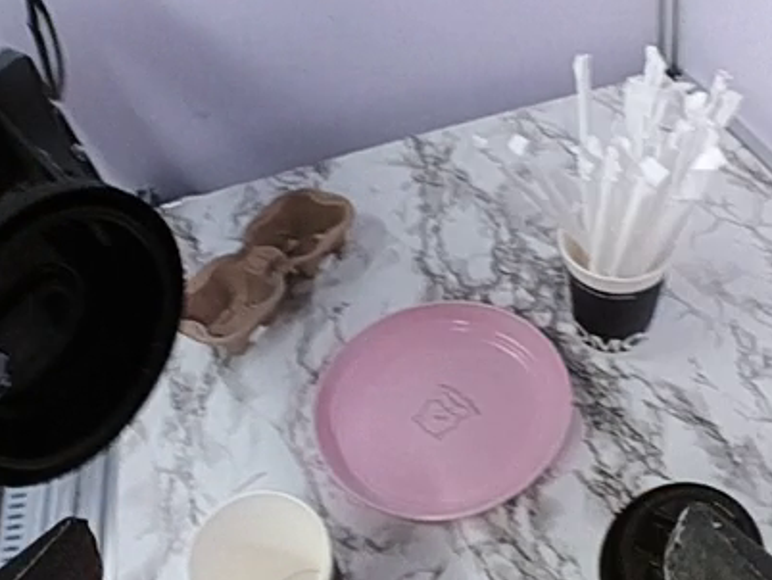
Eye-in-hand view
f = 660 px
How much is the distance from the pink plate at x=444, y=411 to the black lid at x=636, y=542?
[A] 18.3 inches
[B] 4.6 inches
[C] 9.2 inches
[C] 9.2 inches
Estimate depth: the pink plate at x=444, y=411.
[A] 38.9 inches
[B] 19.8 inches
[B] 19.8 inches
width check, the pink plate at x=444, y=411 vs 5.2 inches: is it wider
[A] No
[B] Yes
[B] Yes
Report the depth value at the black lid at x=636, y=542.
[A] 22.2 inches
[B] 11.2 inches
[B] 11.2 inches
